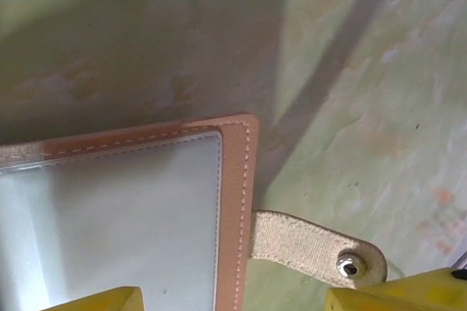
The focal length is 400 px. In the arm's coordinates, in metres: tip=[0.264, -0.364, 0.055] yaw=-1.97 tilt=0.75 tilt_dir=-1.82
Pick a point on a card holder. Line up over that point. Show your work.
Card holder: at (137, 218)
Spot straight below the gripper: (175, 238)
Offset right in the picture ≈ -0.011 m
Offset up in the picture ≈ 0.010 m
Picture right, in the arm's axes = (cos(yaw), sin(yaw)) = (cos(-1.97), sin(-1.97)) = (-0.389, -0.921)
Picture up, in the arm's axes = (-sin(yaw), cos(yaw)) = (0.921, -0.389)
Move = offset right × picture right + offset up × picture up = -0.011 × (-0.389, -0.921) + 0.010 × (0.921, -0.389) = (0.013, 0.006) m
Goal = tip + move = (0.264, -0.364) + (0.013, 0.006) = (0.277, -0.358) m
Distance to move = √(0.013² + 0.006²) = 0.014 m
Already lined up (within 0.02 m)? 0.014 < 0.02, so yes
